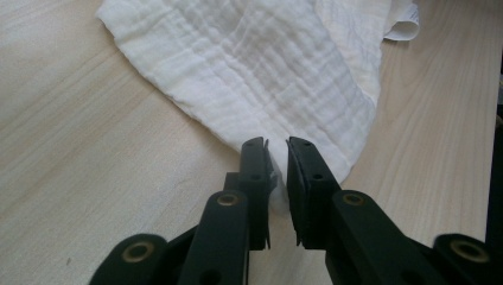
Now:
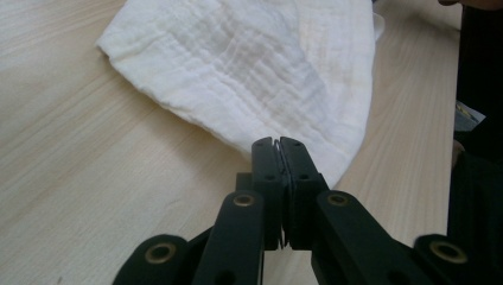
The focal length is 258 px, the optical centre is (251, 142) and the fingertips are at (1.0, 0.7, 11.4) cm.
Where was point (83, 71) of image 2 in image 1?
[85, 45]
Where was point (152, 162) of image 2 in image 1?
[160, 139]
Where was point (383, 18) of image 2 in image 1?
out of view
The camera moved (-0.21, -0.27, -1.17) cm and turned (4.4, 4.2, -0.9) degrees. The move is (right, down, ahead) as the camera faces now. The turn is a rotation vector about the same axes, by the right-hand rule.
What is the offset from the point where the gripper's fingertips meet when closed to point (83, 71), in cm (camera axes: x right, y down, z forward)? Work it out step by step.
Same point in image 1: (85, 45)
Lens distortion: small
With the camera's turn undone = (85, 45) rotated by (-4.4, -4.2, 0.9) degrees = (63, 60)
Parallax in x = 63 − 83 = -20 px
Pixels from centre = 63 − 251 = -188 px
Depth = (focal length × move right − pixels from centre × move ahead) ÷ parallax = (258 × (-0.21) − (-188) × (-1.17)) ÷ (-20) = (-54.18 − 219.96) ÷ (-20) = -274.14 ÷ (-20) = 13.7 cm
Right of the camera = (x − centre x) × depth ÷ focal length = (83 − 251) × 13.7 ÷ 258 = -8.9 cm
Down from the camera = (y − centre y) × depth ÷ focal length = (71 − 142) × 13.7 ÷ 258 = -3.8 cm
Offset = (right, down, depth) − fingertips = (-8.9, -3.8, 13.7) − (1.0, 0.7, 11.4) = (-9.9, -4.5, 2.3) cm
Would closing now pinch that exact spot? no
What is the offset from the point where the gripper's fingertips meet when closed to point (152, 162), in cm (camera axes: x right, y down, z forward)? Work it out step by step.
Same point in image 1: (160, 139)
Lens distortion: small
With the camera's turn undone = (160, 139) rotated by (-4.4, -4.2, 0.9) degrees = (138, 157)
Parallax in x = 138 − 152 = -14 px
Pixels from centre = 138 − 251 = -113 px
Depth = (focal length × move right − pixels from centre × move ahead) ÷ parallax = (258 × (-0.21) − (-113) × (-1.17)) ÷ (-14) = (-54.18 − 132.21) ÷ (-14) = -186.39 ÷ (-14) = 13.3 cm
Right of the camera = (x − centre x) × depth ÷ focal length = (152 − 251) × 13.3 ÷ 258 = -5.1 cm
Down from the camera = (y − centre y) × depth ÷ focal length = (162 − 142) × 13.3 ÷ 258 = 1.0 cm
Offset = (right, down, depth) − fingertips = (-5.1, 1.0, 13.3) − (1.0, 0.7, 11.4) = (-6.1, 0.3, 1.9) cm
Would closing now pinch that exact spot? no
